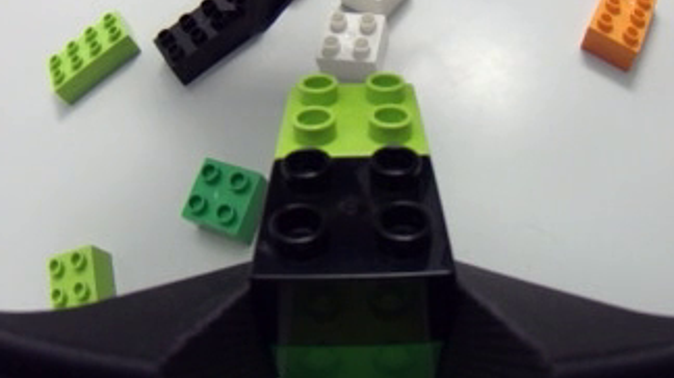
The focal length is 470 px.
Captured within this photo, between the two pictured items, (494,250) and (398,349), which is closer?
(398,349)

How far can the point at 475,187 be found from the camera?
0.701ft

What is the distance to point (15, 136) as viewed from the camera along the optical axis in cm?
28.1

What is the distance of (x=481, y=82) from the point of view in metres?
0.232

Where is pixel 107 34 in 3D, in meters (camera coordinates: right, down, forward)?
(-0.149, -0.096, 0.266)

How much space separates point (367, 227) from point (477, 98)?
170 millimetres

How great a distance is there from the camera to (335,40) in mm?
231

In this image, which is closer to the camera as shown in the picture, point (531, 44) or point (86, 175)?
point (531, 44)

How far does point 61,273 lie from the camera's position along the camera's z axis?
213mm

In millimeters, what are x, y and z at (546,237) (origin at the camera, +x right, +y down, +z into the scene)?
(94, 24, 199)

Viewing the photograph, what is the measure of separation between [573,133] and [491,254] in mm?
75

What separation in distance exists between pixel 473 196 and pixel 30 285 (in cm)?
25.4

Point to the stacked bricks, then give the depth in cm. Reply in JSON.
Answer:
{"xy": [356, 206], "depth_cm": 8.5}

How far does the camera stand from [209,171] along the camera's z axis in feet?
0.722

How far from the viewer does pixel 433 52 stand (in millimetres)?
243

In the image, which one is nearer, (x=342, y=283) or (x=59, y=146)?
(x=342, y=283)

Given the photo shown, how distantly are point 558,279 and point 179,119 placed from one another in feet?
0.702

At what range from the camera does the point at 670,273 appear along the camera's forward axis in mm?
180
